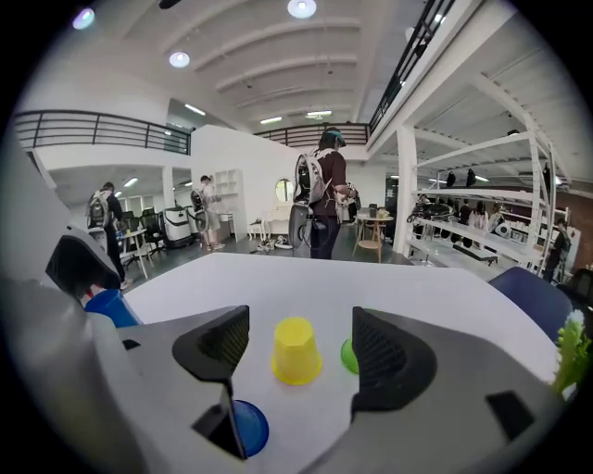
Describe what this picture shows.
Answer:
A fisheye view past two dark-tipped gripper fingers shows a white table with a few colorful cup-like objects, in a large white room with people, shelves and an upper railing.
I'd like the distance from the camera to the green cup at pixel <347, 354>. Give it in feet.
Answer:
0.5 feet
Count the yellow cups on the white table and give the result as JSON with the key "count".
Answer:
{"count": 1}
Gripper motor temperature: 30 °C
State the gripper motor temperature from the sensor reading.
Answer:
30 °C
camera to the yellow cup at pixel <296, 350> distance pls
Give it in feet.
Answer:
0.4 feet
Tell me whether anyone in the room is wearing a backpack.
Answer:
Yes, someone in the room is wearing a backpack.
